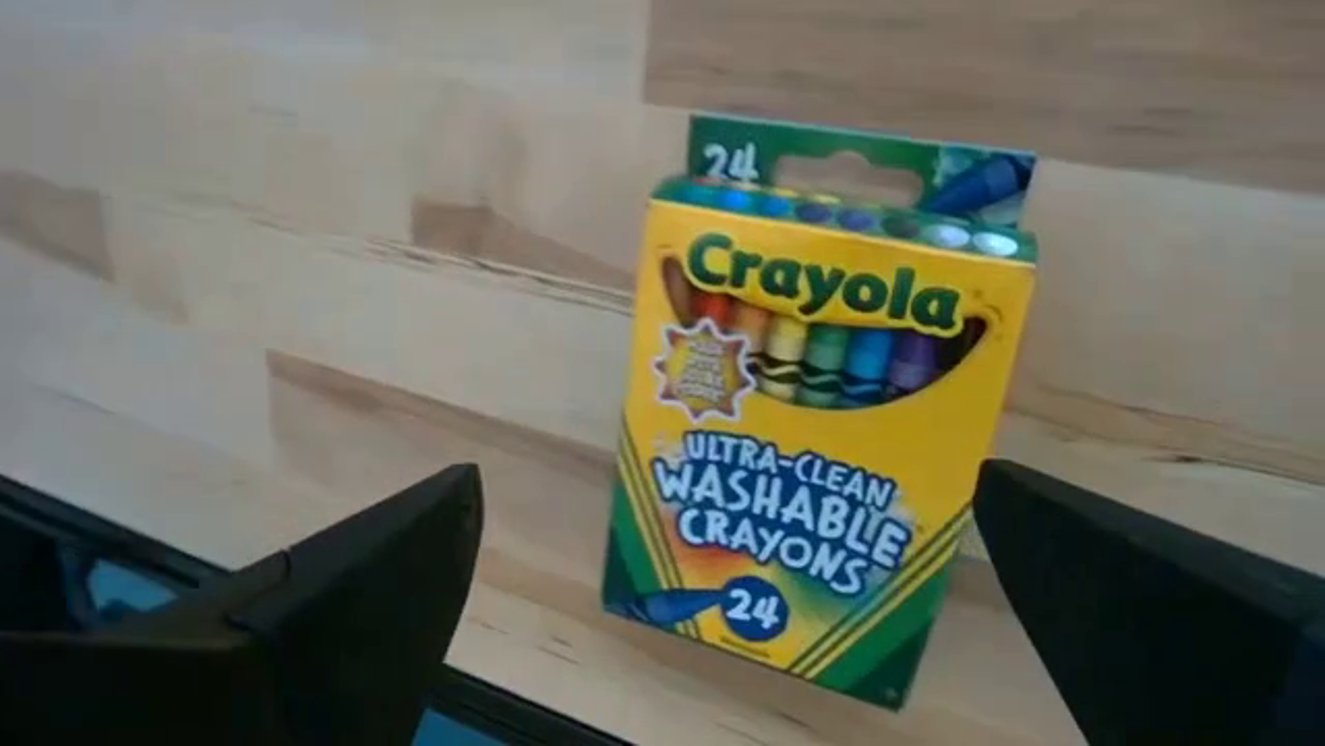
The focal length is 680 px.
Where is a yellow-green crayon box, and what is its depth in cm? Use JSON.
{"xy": [831, 307], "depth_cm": 12.7}
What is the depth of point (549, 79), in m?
0.164
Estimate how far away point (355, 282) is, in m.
0.201
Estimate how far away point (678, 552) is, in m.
0.152
